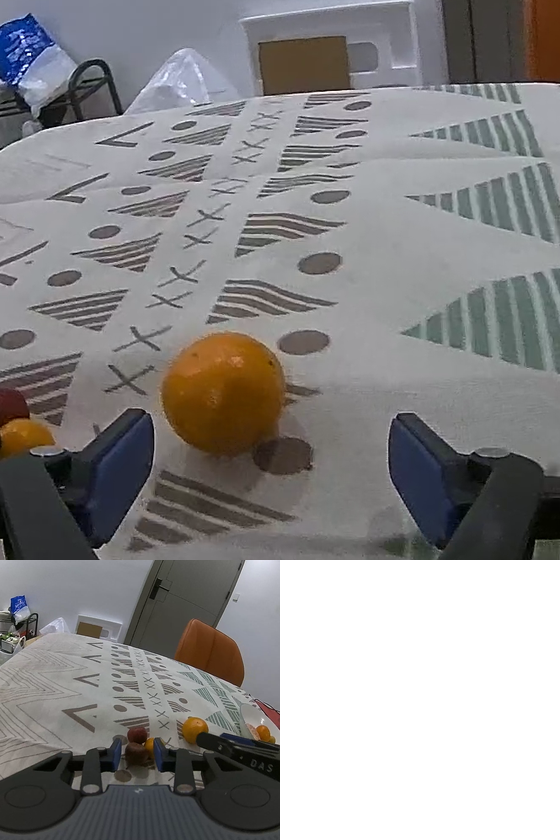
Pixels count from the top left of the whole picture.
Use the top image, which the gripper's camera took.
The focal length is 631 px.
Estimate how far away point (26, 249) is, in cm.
33.0
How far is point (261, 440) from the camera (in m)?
0.19
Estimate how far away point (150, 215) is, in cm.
33.1
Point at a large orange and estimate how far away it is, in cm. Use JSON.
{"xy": [224, 393], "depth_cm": 17.8}
